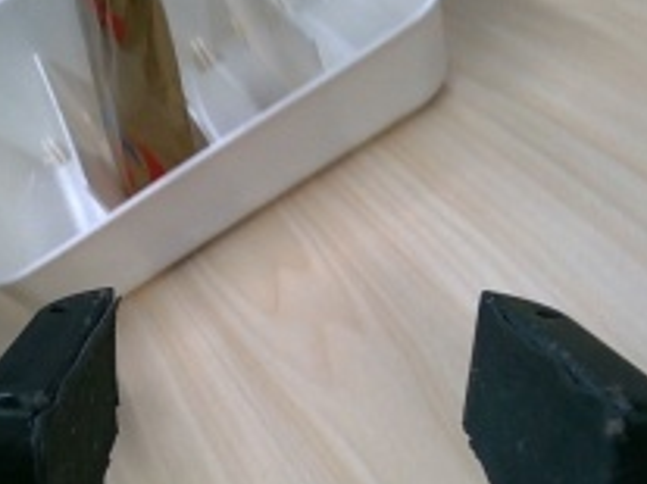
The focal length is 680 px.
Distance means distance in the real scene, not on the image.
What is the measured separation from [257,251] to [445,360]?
0.10 m

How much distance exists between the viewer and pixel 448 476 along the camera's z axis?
0.21 meters

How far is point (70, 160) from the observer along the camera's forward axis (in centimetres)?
37.4

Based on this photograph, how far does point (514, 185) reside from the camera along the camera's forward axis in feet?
0.90

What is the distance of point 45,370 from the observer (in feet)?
0.24

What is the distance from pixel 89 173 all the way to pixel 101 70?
0.07 m

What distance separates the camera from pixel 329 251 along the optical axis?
0.28 metres

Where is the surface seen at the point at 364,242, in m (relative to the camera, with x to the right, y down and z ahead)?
(0.016, 0.000, 0.280)

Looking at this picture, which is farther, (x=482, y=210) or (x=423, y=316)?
(x=482, y=210)

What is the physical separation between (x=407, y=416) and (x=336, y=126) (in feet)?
0.41

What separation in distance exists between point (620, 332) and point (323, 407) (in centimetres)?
9.8

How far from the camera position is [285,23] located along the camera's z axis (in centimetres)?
32.6

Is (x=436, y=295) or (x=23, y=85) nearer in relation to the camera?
(x=436, y=295)

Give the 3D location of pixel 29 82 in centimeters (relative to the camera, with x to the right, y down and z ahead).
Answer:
(-15.6, -8.5, 34.9)

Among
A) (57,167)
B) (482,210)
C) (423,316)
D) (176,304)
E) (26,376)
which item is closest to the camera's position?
(26,376)

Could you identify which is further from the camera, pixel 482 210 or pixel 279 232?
pixel 279 232

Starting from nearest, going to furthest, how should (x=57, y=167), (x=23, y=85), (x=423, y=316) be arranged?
(x=423, y=316)
(x=23, y=85)
(x=57, y=167)

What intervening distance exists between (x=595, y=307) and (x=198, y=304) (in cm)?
15.2

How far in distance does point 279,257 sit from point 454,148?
8.6 cm

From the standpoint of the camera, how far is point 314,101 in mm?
272

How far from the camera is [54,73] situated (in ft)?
1.14

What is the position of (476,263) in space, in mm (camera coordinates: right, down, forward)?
(55, 8, 258)

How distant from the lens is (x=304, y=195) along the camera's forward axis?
307 mm
